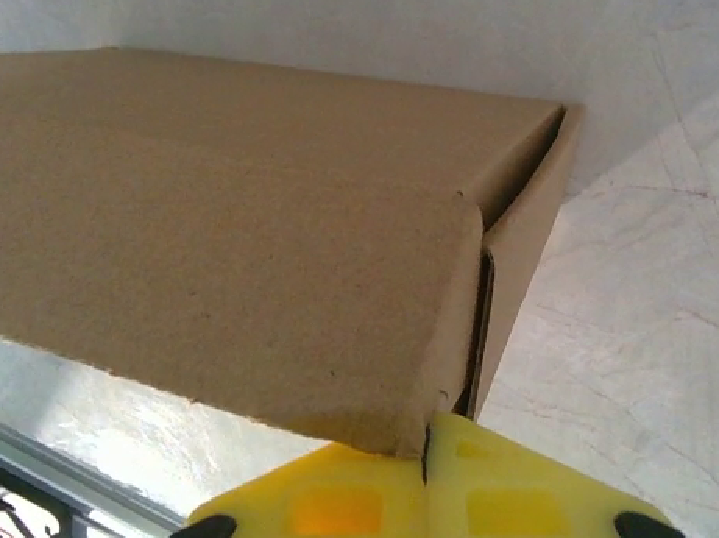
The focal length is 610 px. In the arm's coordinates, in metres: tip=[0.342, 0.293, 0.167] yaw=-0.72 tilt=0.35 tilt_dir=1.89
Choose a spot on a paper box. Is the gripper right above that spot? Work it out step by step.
Paper box: pixel (205, 234)
Spot straight below the gripper: (451, 391)
Offset right in the picture ≈ -0.038 m
Offset up in the picture ≈ 0.030 m
Picture right, in the arm's axes = (cos(yaw), sin(yaw)) = (cos(-0.72), sin(-0.72)) = (0.752, -0.659)
Picture up, in the arm's axes = (-sin(yaw), cos(yaw)) = (0.659, 0.752)
Move = offset right × picture right + offset up × picture up = -0.038 × (0.752, -0.659) + 0.030 × (0.659, 0.752) = (-0.009, 0.048) m
New position = tip + move = (0.342, 0.293) + (-0.009, 0.048) = (0.333, 0.341) m
Length of the move = √((-0.009)² + 0.048²) = 0.049 m
Lined up (within 0.02 m)? 0.049 ≥ 0.02, so no
